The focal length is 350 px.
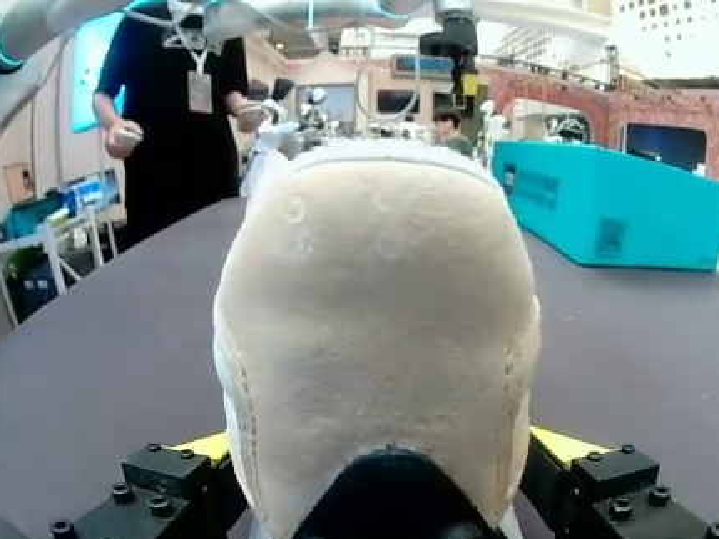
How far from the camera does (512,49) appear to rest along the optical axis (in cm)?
474.2

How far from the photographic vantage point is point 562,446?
0.077 m

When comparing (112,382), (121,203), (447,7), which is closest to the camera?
(112,382)

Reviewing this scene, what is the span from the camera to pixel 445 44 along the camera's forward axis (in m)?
0.581

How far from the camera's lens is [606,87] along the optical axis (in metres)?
4.353

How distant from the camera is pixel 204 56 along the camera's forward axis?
0.853 m

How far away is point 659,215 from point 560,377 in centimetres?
32.2

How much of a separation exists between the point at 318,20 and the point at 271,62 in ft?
17.770

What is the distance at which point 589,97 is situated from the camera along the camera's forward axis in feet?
15.005

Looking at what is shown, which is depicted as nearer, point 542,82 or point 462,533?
point 462,533

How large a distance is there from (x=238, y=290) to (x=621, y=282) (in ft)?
1.284

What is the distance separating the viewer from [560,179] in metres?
0.384

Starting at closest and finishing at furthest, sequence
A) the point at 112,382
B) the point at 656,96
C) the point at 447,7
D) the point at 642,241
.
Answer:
the point at 112,382 < the point at 642,241 < the point at 447,7 < the point at 656,96

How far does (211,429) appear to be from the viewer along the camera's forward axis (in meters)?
0.152

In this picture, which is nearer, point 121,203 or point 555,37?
point 121,203

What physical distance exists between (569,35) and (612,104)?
140.3 cm

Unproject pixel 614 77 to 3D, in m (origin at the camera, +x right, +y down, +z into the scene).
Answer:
(4.195, -3.462, 4.190)

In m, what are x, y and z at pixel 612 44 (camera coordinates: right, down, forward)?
(4.138, -4.062, 3.933)

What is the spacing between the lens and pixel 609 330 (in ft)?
0.712

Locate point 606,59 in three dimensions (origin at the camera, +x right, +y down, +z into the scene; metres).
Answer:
(4.043, -3.784, 4.132)

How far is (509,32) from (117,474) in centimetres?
665.6

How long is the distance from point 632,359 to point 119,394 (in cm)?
33.7

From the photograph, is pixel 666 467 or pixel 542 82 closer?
pixel 666 467
